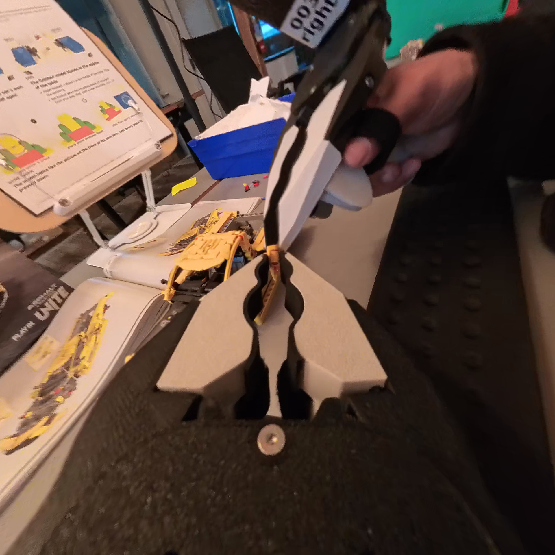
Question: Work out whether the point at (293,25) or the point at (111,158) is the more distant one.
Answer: point at (111,158)

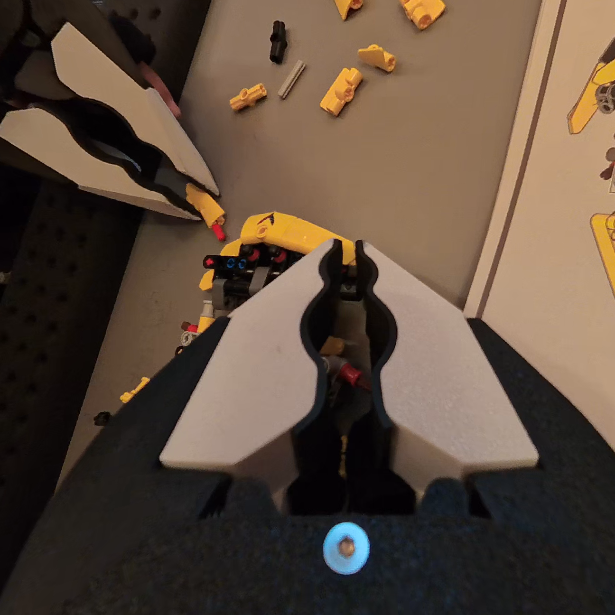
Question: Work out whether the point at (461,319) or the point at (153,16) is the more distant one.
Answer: point at (153,16)

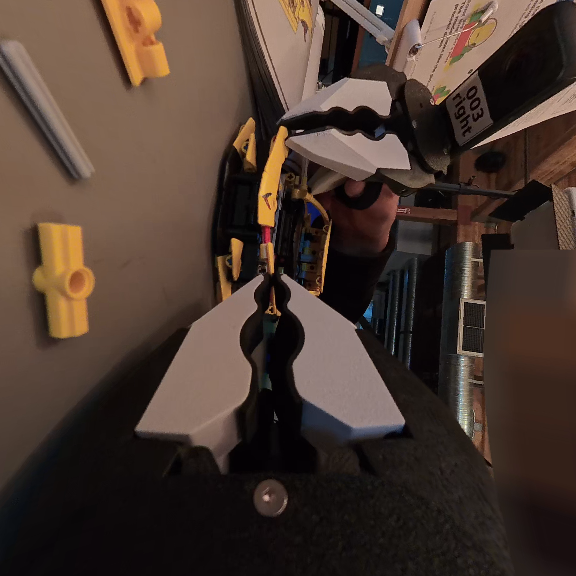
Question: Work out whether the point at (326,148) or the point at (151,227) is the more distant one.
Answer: point at (326,148)

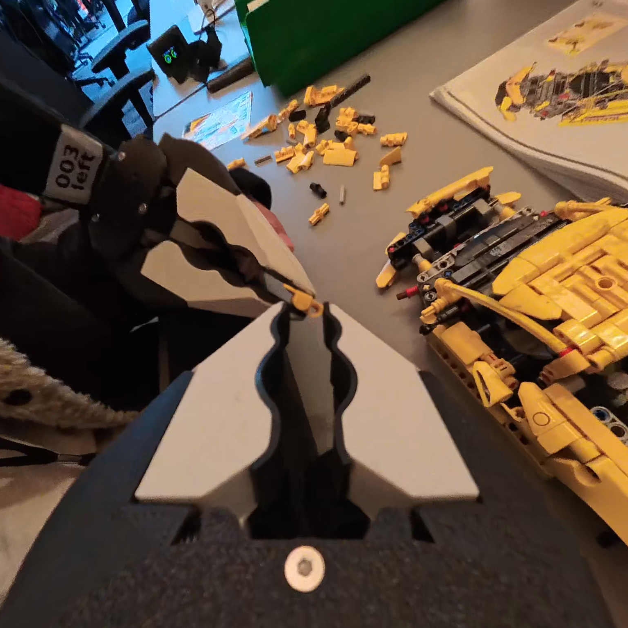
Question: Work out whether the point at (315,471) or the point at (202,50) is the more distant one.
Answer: point at (202,50)

